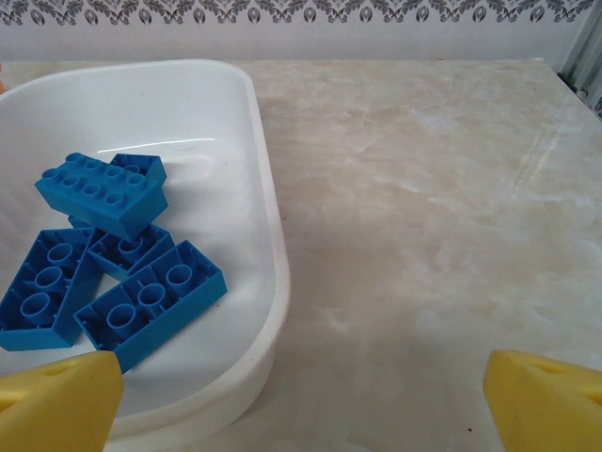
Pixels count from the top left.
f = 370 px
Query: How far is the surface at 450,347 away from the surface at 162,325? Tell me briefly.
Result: Roughly 14.1 centimeters.
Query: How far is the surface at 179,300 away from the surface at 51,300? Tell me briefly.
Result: Roughly 6.4 centimeters.
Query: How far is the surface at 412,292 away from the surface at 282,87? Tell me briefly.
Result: Roughly 25.6 centimeters.
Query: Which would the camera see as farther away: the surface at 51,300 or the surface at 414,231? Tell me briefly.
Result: The surface at 414,231 is more distant.
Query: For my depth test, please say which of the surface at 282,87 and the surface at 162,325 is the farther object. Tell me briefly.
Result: The surface at 282,87 is further.
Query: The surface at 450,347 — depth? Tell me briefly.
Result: Close to 18.5 centimeters.
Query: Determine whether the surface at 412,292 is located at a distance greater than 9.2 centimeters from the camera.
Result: Yes
